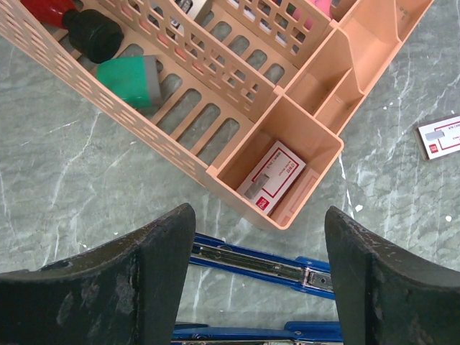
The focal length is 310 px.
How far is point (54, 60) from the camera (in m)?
0.229
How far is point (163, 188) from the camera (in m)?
0.290
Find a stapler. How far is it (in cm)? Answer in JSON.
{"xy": [255, 261], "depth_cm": 28.6}
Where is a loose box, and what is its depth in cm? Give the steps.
Pixel: (445, 136)
Edges: (439, 120), (449, 153)
Size in the image = sqrt((449 - 439)^2 + (153 - 120)^2) = 34 px
True size ≈ 4.0 cm
Distance = focal length * true size / size in the image = 310 * 4.0 / 34 = 36.5 cm
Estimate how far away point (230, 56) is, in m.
0.234
